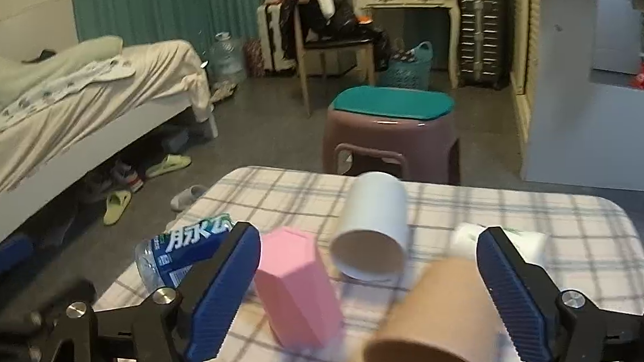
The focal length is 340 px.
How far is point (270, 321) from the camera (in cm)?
23.7
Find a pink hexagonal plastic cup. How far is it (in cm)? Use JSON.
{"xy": [297, 296], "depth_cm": 21.5}
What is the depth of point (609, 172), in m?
1.125
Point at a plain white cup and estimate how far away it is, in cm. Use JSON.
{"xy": [372, 229], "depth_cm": 28.0}
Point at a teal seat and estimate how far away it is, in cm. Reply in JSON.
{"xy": [393, 104], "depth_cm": 84.7}
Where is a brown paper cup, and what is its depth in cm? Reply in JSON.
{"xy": [433, 332], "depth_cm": 17.1}
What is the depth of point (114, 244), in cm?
101.2
